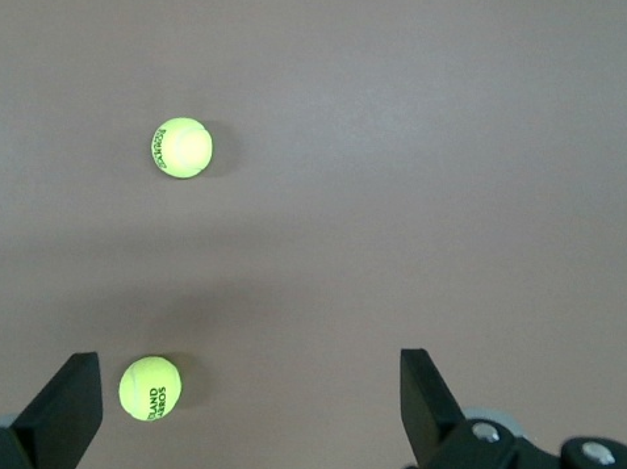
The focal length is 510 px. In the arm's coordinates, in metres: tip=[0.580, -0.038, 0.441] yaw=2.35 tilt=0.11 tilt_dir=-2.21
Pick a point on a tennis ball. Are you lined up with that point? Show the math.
Tennis ball: pixel (183, 146)
Going straight down, the gripper lands at: (278, 222)
Error right in the picture ≈ -0.100 m
Error up in the picture ≈ 0.088 m
Picture right, in the arm's axes = (cos(yaw), sin(yaw)) = (cos(2.35), sin(2.35)) = (-0.703, 0.711)
Picture up, in the arm's axes = (-sin(yaw), cos(yaw)) = (-0.711, -0.703)
Move = error right × picture right + error up × picture up = -0.100 × (-0.703, 0.711) + 0.088 × (-0.711, -0.703) = (0.008, -0.133) m
Goal = tip + move = (0.580, -0.038) + (0.008, -0.133) = (0.588, -0.171) m
Length of the move = √(0.008² + (-0.133)²) = 0.133 m
Lined up (within 0.02 m)? 0.133 ≥ 0.02, so no
